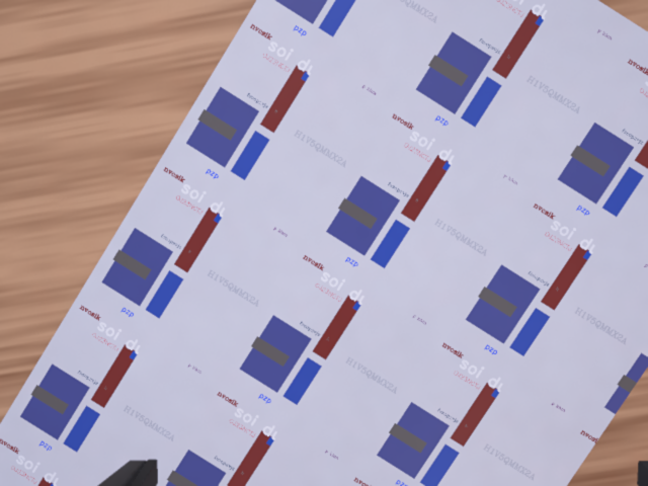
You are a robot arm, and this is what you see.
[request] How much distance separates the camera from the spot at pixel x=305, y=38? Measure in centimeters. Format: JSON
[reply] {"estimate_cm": 21.0}
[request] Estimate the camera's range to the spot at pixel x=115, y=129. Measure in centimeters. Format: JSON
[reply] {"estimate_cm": 21.4}
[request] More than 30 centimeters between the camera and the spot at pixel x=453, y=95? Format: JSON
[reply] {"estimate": false}
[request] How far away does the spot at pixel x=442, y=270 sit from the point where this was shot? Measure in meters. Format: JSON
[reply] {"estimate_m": 0.213}
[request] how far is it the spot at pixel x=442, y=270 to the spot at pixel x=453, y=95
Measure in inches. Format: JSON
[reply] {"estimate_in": 2.7}
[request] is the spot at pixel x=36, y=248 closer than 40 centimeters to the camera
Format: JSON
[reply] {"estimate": true}
